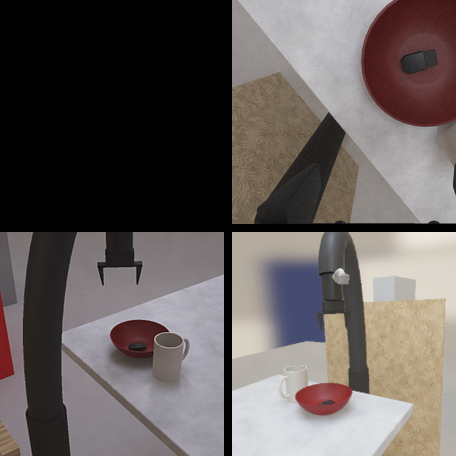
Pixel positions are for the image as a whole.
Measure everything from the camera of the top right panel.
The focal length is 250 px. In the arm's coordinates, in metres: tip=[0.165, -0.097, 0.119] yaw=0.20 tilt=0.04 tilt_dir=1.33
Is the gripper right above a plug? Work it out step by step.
Plug: at (419, 61)
Going straight down, the gripper lands at: (382, 99)
Offset right in the image: about 0.049 m
Offset up in the image: about 0.047 m
Image right, in the arm's axes = (cos(yaw), sin(yaw)) = (cos(0.20), sin(0.20)) = (0.980, 0.199)
Image up, in the arm's axes = (-sin(yaw), cos(yaw)) = (-0.199, 0.980)
Move = offset right * image right + offset up * image up = 0.049 * (0.980, 0.199) + 0.047 * (-0.199, 0.980) = (0.039, 0.056) m
Target = tip + move = (0.165, -0.097) + (0.039, 0.056) = (0.204, -0.041) m
Distance to move = sqrt(0.039^2 + 0.056^2) = 0.068 m
Lined up (within 0.02 m)? 0.068 >= 0.02, so no
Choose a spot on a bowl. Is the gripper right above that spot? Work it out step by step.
Bowl: at (439, 83)
Going straight down, the gripper lands at: (382, 99)
Offset right in the image: about 0.081 m
Offset up in the image: about 0.014 m
Image right, in the arm's axes = (cos(yaw), sin(yaw)) = (cos(0.20), sin(0.20)) = (0.980, 0.199)
Image up, in the arm's axes = (-sin(yaw), cos(yaw)) = (-0.199, 0.980)
Move = offset right * image right + offset up * image up = 0.081 * (0.980, 0.199) + 0.014 * (-0.199, 0.980) = (0.077, 0.030) m
Target = tip + move = (0.165, -0.097) + (0.077, 0.030) = (0.242, -0.067) m
Distance to move = sqrt(0.077^2 + 0.030^2) = 0.083 m
Lined up (within 0.02 m)? 0.083 >= 0.02, so no
